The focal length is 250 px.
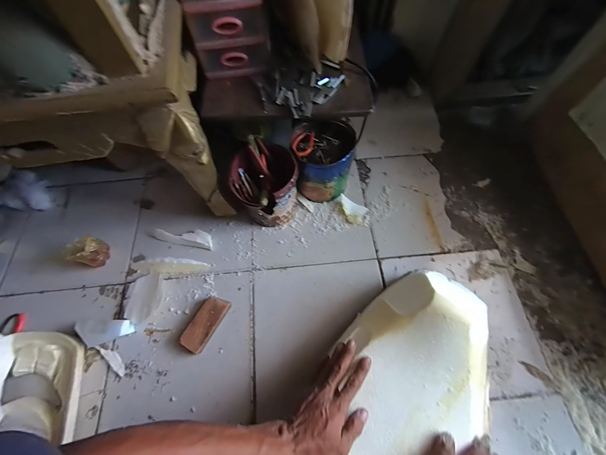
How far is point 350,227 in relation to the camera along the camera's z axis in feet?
2.10

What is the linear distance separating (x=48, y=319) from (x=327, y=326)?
0.61m

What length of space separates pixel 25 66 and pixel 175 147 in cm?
17.0

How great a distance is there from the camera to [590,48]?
56.6 centimetres

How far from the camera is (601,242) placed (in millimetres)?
565

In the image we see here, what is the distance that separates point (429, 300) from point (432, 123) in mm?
593

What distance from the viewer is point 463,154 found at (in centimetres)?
72.4

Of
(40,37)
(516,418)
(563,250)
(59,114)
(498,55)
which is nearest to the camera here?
(40,37)

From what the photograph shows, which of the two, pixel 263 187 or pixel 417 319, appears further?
pixel 263 187

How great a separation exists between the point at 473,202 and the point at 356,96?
16.67 inches

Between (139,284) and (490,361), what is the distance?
2.509ft

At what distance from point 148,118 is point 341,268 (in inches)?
18.19

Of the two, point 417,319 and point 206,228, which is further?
point 206,228

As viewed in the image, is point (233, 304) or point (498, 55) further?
point (498, 55)

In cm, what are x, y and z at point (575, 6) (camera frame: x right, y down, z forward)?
(71.4, -57.9, 66.6)

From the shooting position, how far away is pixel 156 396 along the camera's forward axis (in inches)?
19.60

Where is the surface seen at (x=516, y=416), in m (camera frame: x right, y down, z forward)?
(0.404, 0.356, 0.482)

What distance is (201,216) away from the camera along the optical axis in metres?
0.66

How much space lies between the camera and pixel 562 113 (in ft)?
2.07

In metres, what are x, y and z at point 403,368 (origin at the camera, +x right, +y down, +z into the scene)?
(0.161, 0.227, 0.409)

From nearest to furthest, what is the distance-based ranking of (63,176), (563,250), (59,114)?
1. (59,114)
2. (563,250)
3. (63,176)

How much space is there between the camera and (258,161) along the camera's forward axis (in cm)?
56.4

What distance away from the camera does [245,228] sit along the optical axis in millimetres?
644
